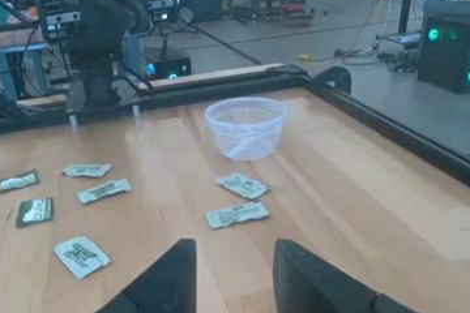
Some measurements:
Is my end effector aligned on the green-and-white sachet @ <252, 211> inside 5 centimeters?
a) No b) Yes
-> a
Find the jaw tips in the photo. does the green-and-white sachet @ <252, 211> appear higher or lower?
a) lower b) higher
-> b
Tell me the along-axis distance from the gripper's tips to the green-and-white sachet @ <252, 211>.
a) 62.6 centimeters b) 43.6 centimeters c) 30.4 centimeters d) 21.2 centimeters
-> c
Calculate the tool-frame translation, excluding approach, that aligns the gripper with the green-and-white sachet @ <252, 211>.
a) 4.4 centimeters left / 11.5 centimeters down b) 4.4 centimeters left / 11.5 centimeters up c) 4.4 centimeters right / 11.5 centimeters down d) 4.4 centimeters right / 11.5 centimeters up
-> c
